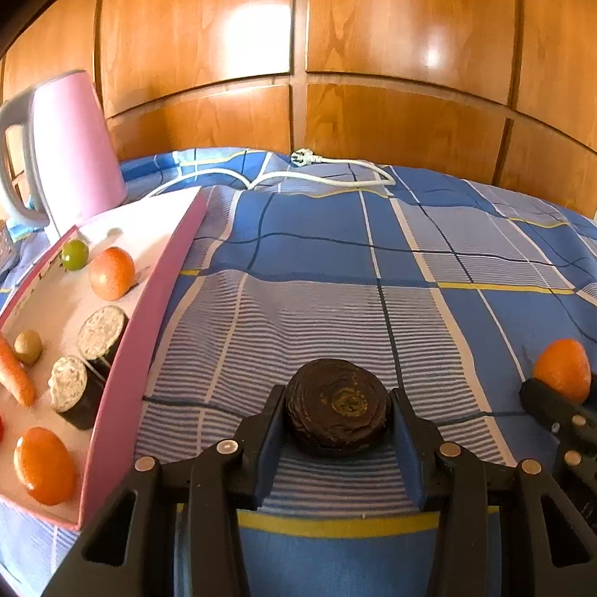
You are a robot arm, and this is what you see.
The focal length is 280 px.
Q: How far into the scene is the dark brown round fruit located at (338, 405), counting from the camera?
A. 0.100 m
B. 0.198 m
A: A.
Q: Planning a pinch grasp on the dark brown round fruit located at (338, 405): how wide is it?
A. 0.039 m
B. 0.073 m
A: A.
